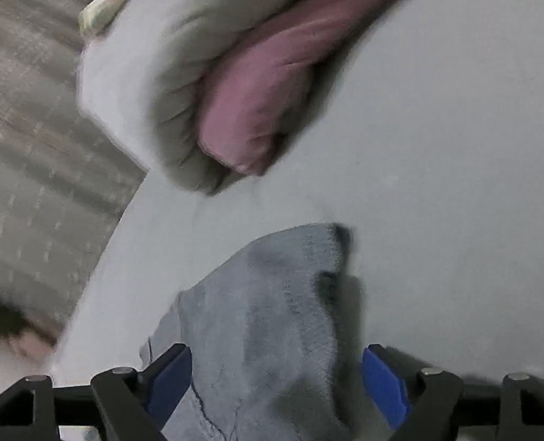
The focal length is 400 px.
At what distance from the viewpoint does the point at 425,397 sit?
0.249 ft

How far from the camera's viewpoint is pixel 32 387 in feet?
0.246

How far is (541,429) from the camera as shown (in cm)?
5.4

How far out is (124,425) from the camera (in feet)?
0.216
